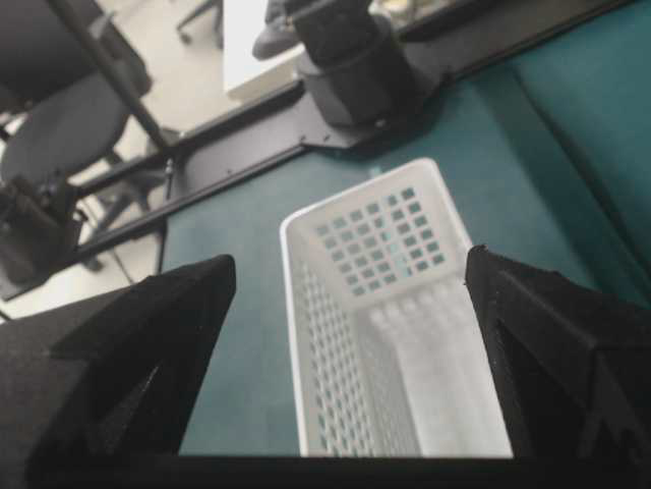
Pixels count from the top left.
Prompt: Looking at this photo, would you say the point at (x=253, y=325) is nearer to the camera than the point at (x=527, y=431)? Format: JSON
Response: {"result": false}

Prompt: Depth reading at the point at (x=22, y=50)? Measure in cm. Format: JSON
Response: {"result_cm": 174.4}

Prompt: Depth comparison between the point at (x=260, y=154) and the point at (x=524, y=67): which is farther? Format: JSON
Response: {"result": "point at (x=260, y=154)"}

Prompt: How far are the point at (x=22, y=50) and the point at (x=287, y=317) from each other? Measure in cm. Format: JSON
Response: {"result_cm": 149.2}

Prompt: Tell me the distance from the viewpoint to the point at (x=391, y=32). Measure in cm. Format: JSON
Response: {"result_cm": 70.1}

